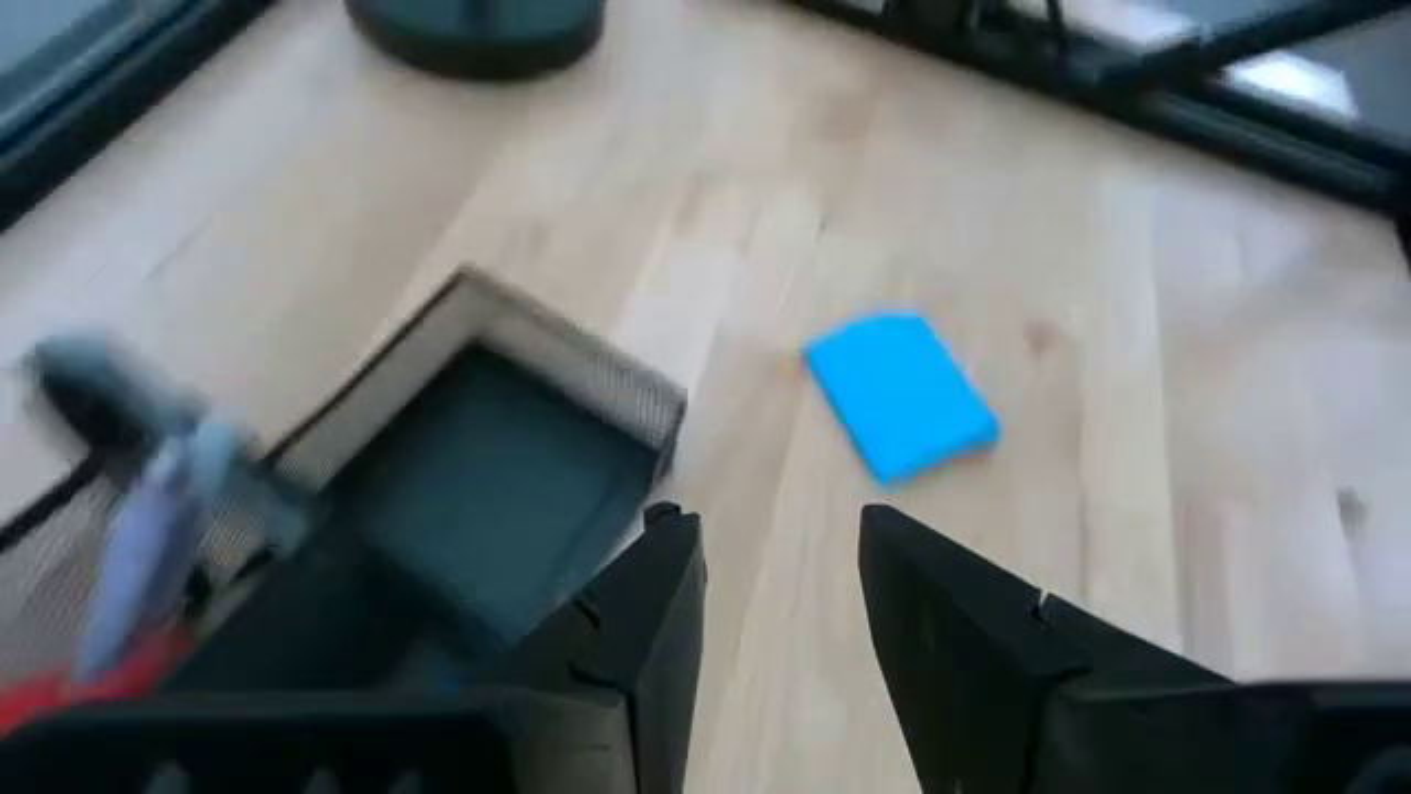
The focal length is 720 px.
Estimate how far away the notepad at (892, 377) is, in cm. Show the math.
True span ≈ 8.0 cm
Opposite edges: (857, 321), (944, 462)
Apparent span = √((944 − 857)² + (462 − 321)²) = 166 px
Depth = focal length × true span ÷ apparent span = 720 × 8.0 ÷ 166 = 34.7 cm
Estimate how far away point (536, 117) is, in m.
0.397
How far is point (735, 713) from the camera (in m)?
0.261
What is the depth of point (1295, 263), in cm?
45.7
